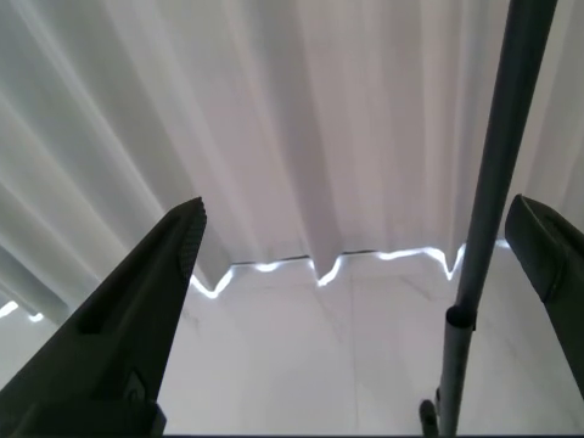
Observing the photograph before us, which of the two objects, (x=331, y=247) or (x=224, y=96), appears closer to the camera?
(x=224, y=96)

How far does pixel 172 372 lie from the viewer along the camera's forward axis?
46.12 inches

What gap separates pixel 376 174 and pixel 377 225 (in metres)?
0.21

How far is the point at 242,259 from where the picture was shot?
139.7 centimetres

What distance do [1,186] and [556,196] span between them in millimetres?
1546

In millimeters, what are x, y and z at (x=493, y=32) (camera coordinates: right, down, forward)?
(425, -395, 790)

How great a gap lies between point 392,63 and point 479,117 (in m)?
0.26

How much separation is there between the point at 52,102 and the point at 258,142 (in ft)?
1.54

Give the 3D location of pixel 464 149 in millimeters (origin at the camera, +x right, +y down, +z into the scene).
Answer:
(444, -180, 977)

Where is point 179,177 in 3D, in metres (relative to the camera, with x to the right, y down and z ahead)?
(-0.307, -0.116, 1.116)

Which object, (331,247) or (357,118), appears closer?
(357,118)

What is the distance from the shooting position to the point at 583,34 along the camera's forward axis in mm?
768

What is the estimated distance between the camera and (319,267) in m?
1.26

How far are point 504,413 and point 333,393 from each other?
422mm

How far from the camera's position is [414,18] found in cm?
80.0

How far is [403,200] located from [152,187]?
27.69 inches

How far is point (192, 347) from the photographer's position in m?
1.23

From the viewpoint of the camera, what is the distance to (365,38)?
842 mm

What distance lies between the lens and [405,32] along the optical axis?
820 millimetres

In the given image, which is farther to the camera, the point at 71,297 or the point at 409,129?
the point at 71,297

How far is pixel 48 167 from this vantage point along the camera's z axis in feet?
3.40
